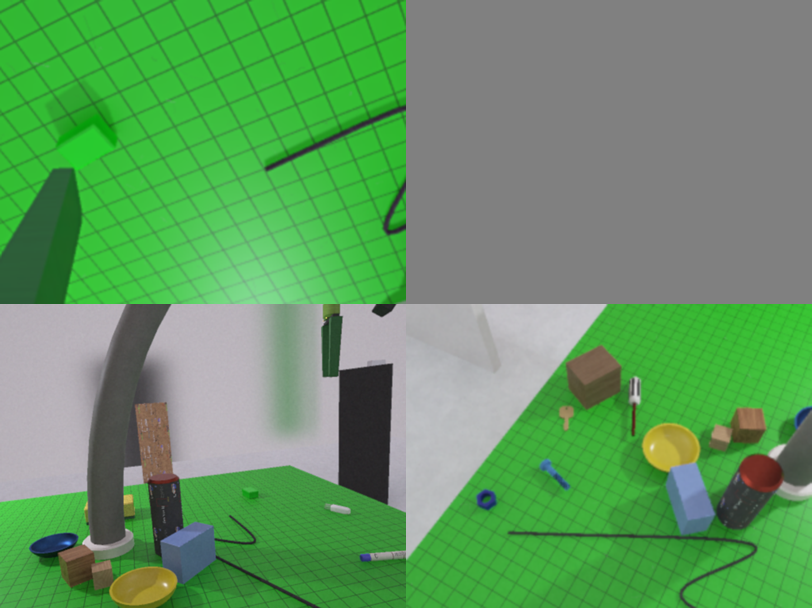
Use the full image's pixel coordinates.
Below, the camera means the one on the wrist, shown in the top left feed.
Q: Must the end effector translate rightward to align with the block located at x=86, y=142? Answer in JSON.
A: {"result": false}
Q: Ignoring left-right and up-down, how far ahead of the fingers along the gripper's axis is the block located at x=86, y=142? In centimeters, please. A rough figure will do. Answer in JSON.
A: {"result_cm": 27}
